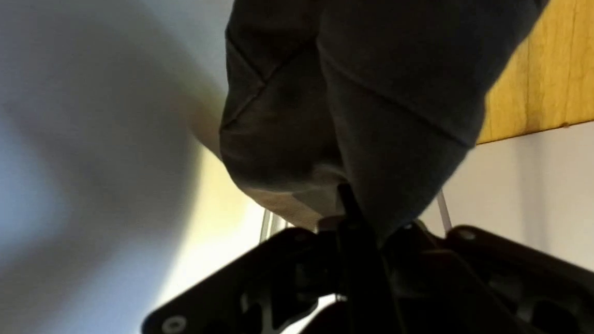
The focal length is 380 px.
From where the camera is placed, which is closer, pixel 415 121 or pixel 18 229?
pixel 415 121

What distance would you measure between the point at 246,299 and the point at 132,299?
0.103 metres

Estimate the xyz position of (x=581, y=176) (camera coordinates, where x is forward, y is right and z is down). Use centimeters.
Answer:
(158.2, 116.2, 3.7)

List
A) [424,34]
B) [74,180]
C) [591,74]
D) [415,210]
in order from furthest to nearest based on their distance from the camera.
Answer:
[591,74], [74,180], [415,210], [424,34]

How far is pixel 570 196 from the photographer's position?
155.8 centimetres

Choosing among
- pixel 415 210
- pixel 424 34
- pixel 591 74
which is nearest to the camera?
pixel 424 34

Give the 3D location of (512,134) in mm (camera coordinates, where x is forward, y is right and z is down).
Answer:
(1652, 924, -141)

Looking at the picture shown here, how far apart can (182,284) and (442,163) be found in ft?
0.520

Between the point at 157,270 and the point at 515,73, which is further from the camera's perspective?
the point at 515,73

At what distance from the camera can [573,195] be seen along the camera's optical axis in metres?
1.557

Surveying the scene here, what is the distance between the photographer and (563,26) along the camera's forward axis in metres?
1.349

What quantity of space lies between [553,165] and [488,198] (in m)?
0.315

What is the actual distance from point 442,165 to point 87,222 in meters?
0.138

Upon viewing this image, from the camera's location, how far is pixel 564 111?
1.559m

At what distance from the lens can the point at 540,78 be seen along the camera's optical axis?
147.2 cm

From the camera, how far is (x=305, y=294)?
0.124 metres

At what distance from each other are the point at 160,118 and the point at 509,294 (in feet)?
0.595

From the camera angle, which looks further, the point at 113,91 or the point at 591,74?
the point at 591,74

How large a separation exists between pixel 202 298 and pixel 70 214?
86 mm

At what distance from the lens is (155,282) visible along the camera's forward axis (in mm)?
188

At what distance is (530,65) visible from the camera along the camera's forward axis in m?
1.445

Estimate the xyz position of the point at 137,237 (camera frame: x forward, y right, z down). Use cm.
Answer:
(18.1, -7.7, 3.4)

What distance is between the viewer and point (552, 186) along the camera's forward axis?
1.582 metres
